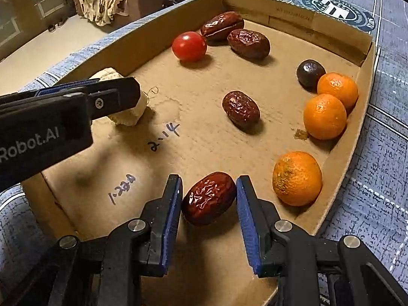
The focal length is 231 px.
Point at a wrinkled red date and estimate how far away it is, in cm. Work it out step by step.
Location: (209, 198)
Endpoints: (195, 183), (222, 214)
Size in the image = √((222 − 195)² + (214 − 183)²) = 41 px
Physical size ≈ 2.1 cm
Depth = focal length × physical size / size in the image = 231 × 2.1 / 41 = 11.8 cm
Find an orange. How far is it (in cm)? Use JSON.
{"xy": [297, 178], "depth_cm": 11.2}
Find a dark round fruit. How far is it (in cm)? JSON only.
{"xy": [310, 74], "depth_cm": 18.2}
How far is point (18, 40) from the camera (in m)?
2.142
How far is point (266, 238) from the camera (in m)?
0.073
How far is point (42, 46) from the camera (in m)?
2.078
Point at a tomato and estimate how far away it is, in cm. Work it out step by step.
Location: (188, 46)
Endpoints: (174, 54), (205, 41)
Size in the image = √((205 − 174)² + (54 − 41)²) = 34 px
Physical size ≈ 3.2 cm
Depth = focal length × physical size / size in the image = 231 × 3.2 / 34 = 21.7 cm
